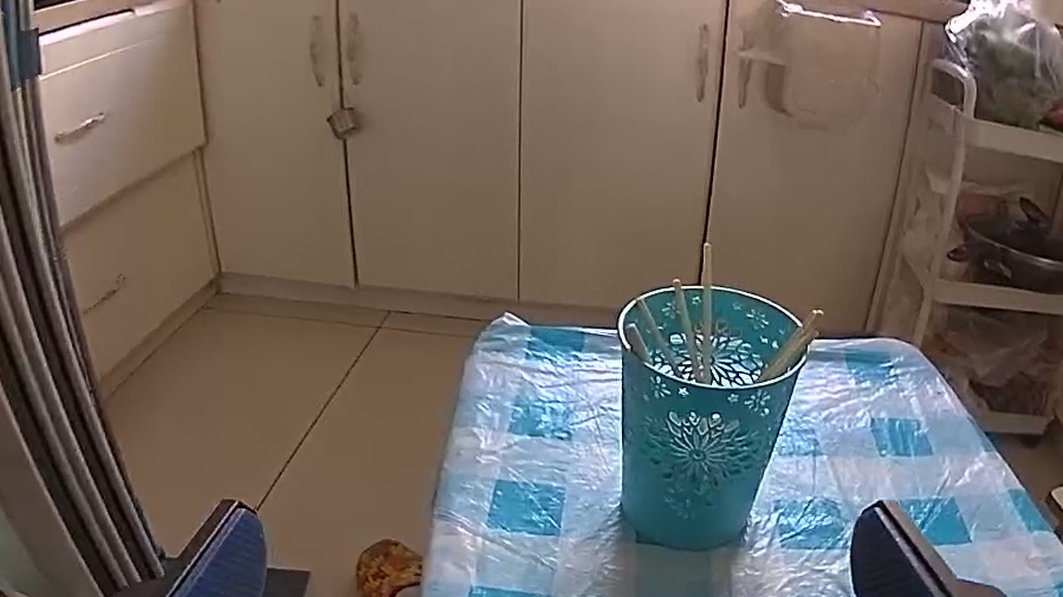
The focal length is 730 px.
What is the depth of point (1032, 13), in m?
0.880
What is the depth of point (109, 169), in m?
1.150
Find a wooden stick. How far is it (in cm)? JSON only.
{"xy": [785, 358], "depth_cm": 46.6}
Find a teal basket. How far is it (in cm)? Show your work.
Position in the image: (700, 443)
Opposite edges: (622, 419), (783, 419)
Size in pixels = 783 - 622 = 161 px
Real size ≈ 10.6 cm
Depth = focal length × real size / size in pixels = 730 × 10.6 / 161 = 48.1 cm
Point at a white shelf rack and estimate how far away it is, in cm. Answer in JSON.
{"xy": [957, 134], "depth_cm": 100.2}
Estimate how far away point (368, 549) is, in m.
0.965
